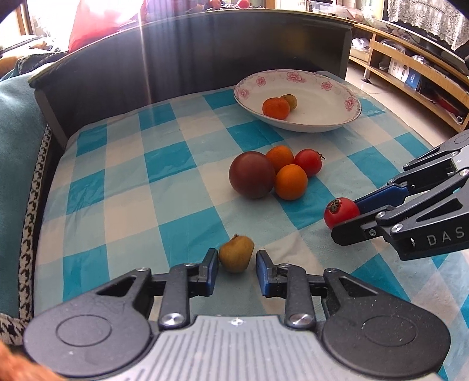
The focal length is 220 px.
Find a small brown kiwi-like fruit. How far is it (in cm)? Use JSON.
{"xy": [236, 253], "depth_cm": 14.3}
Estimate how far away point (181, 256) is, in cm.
17.2
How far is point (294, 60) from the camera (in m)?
0.363
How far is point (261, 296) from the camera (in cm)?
15.0
